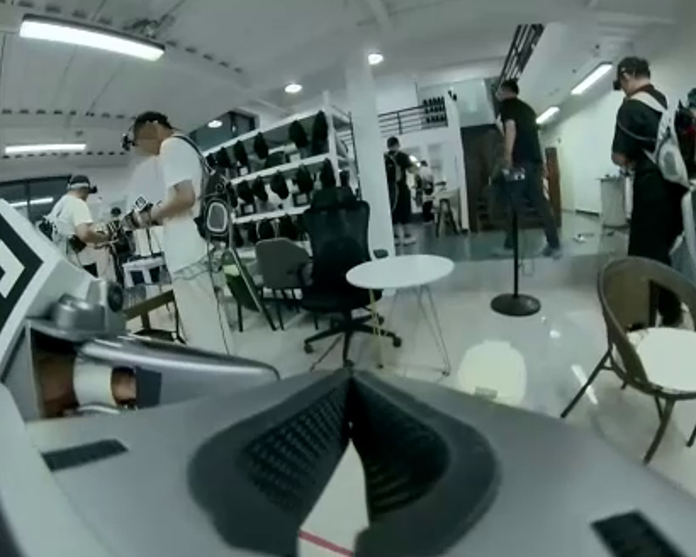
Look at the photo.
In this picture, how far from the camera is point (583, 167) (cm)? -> Around 366.7 cm
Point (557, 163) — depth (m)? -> Around 3.035 m
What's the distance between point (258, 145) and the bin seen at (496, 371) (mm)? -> Around 2488 mm
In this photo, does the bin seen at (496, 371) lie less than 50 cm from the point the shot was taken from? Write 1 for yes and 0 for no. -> 0
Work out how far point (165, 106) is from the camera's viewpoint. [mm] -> Around 2698 mm
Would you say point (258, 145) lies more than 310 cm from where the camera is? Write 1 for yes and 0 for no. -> 0
